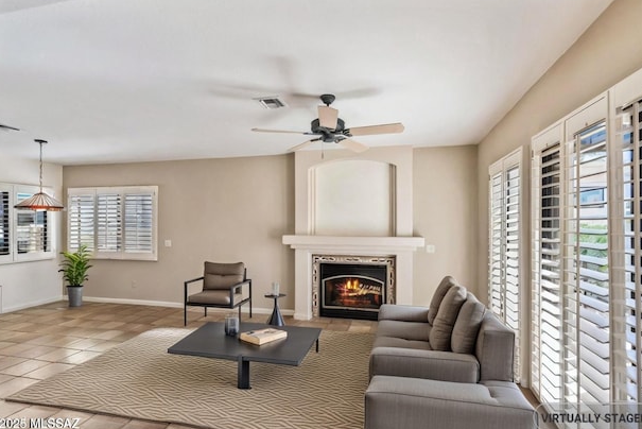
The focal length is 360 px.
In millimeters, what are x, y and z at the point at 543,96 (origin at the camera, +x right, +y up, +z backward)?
(1751, 929, -2771)

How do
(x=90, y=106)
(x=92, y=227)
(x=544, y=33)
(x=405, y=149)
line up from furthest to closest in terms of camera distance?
(x=92, y=227), (x=405, y=149), (x=90, y=106), (x=544, y=33)

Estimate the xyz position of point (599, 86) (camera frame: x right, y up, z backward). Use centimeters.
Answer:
(157, 72, -199)

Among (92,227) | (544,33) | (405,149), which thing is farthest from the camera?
(92,227)

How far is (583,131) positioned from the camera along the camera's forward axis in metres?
2.11

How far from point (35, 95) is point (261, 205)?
134 inches

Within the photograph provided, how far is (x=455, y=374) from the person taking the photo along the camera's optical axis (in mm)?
2404

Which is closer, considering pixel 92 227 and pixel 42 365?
pixel 42 365

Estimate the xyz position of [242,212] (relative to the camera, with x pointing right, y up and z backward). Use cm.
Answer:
(-136, 3, -619)

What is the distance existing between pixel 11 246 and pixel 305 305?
5032mm

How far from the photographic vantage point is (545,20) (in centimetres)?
200

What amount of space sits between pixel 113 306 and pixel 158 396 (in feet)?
13.8

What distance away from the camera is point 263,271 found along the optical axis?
6.06 m

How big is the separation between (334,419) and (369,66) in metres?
2.68

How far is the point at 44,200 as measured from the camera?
5036 millimetres

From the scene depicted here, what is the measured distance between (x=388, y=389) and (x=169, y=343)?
3.22 meters

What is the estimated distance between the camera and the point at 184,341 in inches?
134

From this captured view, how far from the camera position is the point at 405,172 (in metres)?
5.42

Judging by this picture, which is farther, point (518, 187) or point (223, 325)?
point (223, 325)

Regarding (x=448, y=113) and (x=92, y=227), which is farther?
(x=92, y=227)

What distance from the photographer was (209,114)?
149 inches

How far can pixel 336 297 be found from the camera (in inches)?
224

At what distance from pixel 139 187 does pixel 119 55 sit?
4.67m
